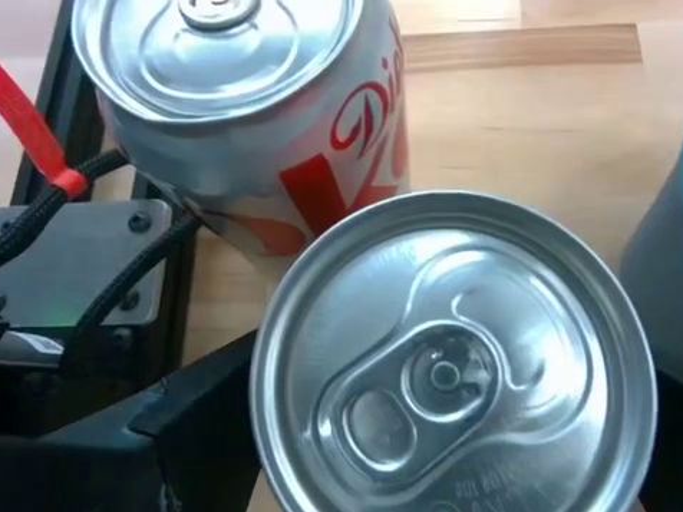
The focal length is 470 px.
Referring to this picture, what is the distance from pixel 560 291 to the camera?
7.3cm

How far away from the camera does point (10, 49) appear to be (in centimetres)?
27.6

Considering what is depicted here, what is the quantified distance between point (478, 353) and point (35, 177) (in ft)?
0.73

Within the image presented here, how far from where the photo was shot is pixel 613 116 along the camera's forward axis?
0.20 m

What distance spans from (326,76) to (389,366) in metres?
0.05

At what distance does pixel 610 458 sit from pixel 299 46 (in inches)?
3.34

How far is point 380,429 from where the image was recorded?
7.1cm

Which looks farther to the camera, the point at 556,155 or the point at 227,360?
the point at 556,155

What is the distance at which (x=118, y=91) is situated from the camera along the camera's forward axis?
0.292 feet

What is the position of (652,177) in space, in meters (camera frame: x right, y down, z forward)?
(0.132, -0.034, 0.184)

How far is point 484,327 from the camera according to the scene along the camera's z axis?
7.2cm

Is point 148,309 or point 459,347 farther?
point 148,309

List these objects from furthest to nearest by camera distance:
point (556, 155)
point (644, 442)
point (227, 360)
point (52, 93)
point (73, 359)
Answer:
point (52, 93)
point (556, 155)
point (73, 359)
point (227, 360)
point (644, 442)

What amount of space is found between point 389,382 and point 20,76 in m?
0.29

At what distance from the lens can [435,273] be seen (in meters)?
0.08

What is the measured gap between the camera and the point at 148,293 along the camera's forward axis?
186mm

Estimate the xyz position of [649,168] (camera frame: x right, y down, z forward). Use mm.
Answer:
(132, -38, 185)

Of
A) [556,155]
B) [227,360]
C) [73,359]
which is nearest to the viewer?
[227,360]

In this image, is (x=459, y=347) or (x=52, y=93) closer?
(x=459, y=347)

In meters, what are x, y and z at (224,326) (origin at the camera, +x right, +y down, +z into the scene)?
(-0.049, 0.030, 0.204)

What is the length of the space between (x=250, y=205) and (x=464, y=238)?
4.6 cm

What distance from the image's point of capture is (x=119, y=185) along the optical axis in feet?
0.76

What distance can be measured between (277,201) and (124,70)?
3.6 cm
